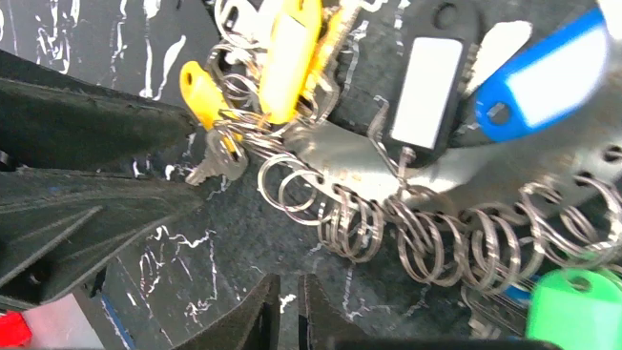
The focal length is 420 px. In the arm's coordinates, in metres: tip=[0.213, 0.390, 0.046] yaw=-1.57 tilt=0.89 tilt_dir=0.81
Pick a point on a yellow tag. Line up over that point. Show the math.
Yellow tag: pixel (295, 32)
Going straight down, the gripper lands at: (335, 260)
Gap right in the image ≈ -0.006 m
Gap up in the image ≈ 0.083 m
Image right, in the arm's axes = (cos(yaw), sin(yaw)) = (cos(-1.57), sin(-1.57)) = (0.001, -1.000)
Image up, in the arm's axes = (-sin(yaw), cos(yaw)) = (1.000, 0.001)
Move = gap right * image right + gap up * image up = -0.006 * (0.001, -1.000) + 0.083 * (1.000, 0.001) = (0.083, 0.006) m
New position = tip + move = (0.213, 0.390) + (0.083, 0.006) = (0.296, 0.396) m
Length of the move = sqrt(0.083^2 + 0.006^2) = 0.083 m
Already lined up (within 0.02 m)? 0.083 >= 0.02, so no
